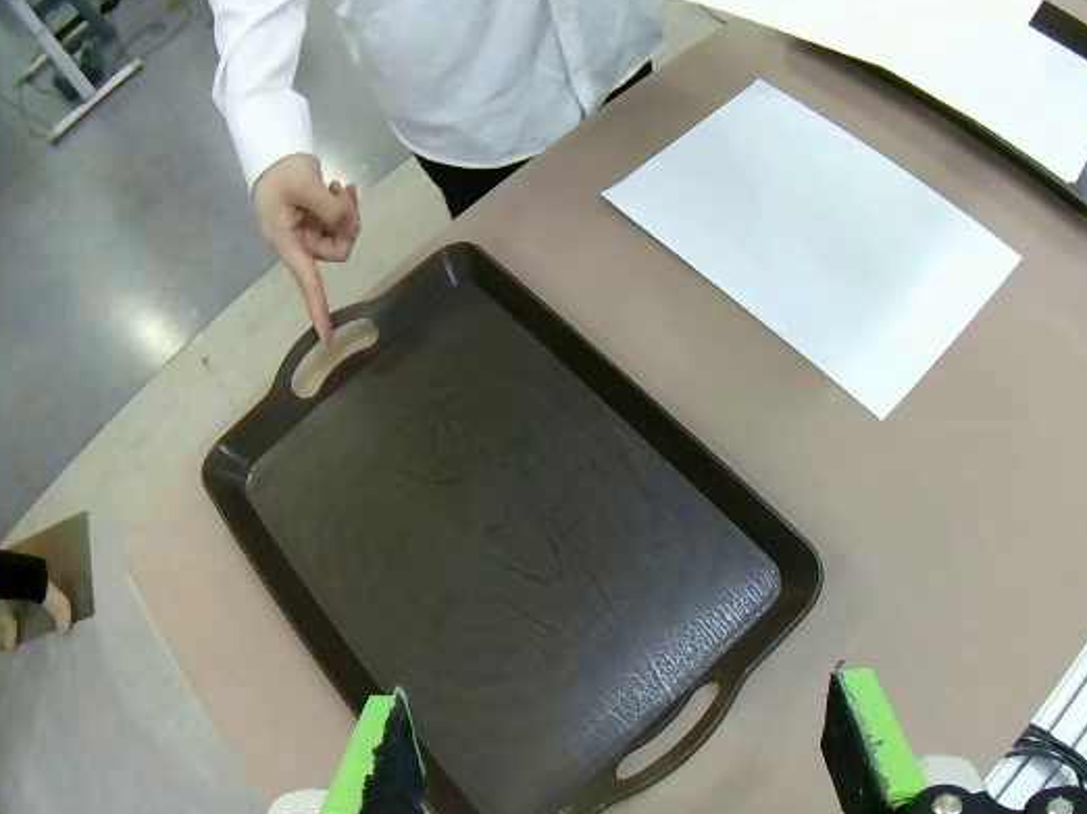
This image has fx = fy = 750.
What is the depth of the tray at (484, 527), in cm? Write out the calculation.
Actual size ≈ 29.1 cm
Edges: (349, 703), (641, 391)
Apparent size = √((641 − 349)² + (703 − 391)²) = 427 px
Distance from the camera = focal length × actual size / apparent size = 750 × 29.1 / 427 = 51.1 cm
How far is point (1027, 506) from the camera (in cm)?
47.2
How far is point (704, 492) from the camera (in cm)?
50.6
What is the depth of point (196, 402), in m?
1.668
